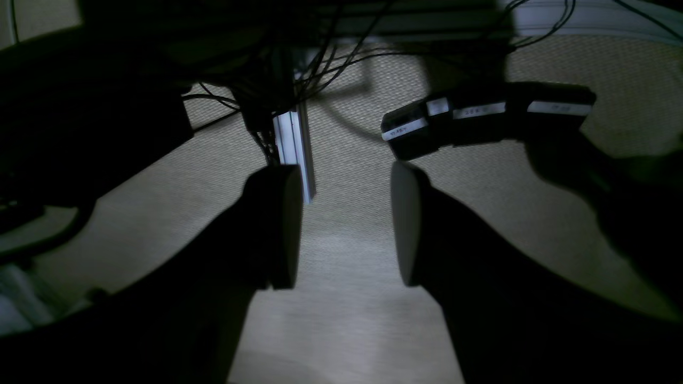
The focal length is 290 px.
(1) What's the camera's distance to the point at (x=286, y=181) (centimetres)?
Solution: About 9.0 centimetres.
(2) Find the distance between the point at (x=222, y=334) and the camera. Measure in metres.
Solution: 0.072 metres from the camera.
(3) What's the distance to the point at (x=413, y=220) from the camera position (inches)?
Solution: The depth is 3.4 inches.
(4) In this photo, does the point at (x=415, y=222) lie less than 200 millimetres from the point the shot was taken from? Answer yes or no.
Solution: yes
